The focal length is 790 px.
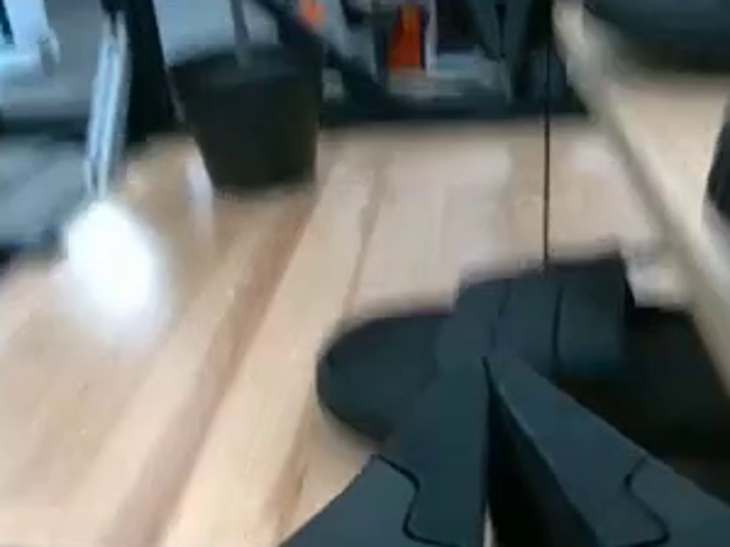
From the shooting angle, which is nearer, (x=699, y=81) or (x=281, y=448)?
(x=699, y=81)

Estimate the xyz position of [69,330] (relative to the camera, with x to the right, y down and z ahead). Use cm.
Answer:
(-16.0, 3.1, 43.7)

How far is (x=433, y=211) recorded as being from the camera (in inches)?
20.96

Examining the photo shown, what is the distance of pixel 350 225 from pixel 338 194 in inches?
2.20

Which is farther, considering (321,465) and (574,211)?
(574,211)

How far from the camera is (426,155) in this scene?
0.628 metres

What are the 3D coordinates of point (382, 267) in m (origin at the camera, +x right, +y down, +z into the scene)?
(0.011, -0.004, 0.468)

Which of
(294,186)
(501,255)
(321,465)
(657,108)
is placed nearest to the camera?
(657,108)

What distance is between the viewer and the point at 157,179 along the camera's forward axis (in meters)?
0.636

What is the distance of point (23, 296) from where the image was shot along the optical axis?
478 mm

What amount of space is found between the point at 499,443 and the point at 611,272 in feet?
0.824

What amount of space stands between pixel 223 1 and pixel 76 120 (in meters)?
0.201

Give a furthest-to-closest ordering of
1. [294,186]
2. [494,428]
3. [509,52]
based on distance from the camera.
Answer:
1. [294,186]
2. [509,52]
3. [494,428]

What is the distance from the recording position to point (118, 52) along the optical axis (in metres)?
0.668

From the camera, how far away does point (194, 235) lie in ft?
1.753

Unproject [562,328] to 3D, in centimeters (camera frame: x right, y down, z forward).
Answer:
(7.4, 2.0, 29.2)

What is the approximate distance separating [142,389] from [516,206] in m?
0.273

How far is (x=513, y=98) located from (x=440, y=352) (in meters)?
0.429

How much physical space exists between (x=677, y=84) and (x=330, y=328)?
0.215 meters

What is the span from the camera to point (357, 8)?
1.516ft

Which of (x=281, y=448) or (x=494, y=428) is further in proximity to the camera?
(x=281, y=448)

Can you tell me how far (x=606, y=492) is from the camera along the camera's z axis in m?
0.066

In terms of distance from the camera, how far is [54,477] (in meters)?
0.332
